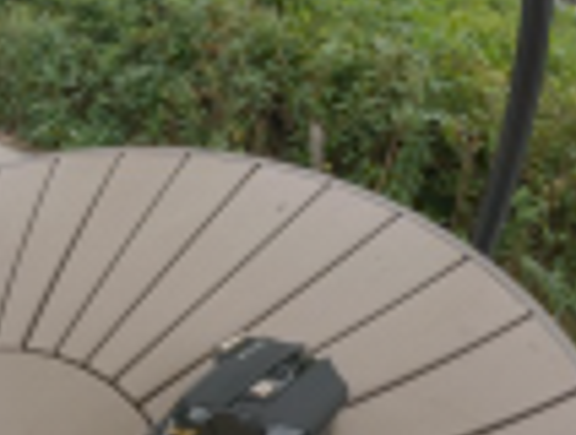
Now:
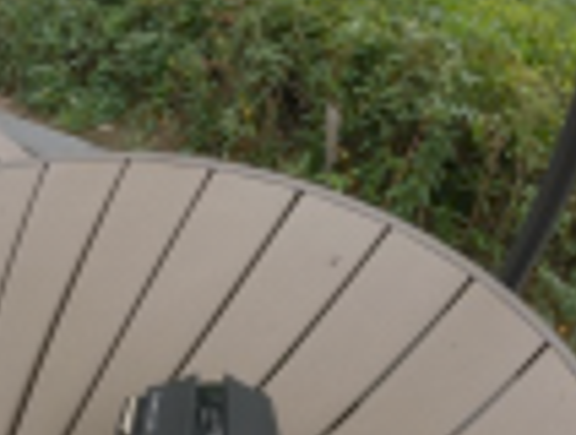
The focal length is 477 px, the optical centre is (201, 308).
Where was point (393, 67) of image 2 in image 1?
[370, 83]
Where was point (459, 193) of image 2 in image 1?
[440, 197]
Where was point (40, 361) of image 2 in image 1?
[56, 280]
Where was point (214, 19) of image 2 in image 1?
[202, 50]
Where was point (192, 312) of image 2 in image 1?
[171, 243]
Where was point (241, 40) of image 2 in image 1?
[228, 68]
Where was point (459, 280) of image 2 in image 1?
[387, 216]
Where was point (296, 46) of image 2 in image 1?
[279, 70]
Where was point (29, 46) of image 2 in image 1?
[30, 83]
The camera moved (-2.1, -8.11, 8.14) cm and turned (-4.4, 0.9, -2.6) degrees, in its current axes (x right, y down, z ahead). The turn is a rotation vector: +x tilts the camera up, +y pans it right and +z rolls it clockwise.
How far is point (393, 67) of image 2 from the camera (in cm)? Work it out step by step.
Same point in image 1: (370, 83)
Lens distortion: too large to triangulate
Depth ≈ 117.3 cm
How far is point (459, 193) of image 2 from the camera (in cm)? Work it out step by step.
Same point in image 1: (440, 197)
Lens distortion: too large to triangulate
Depth ≈ 124.7 cm
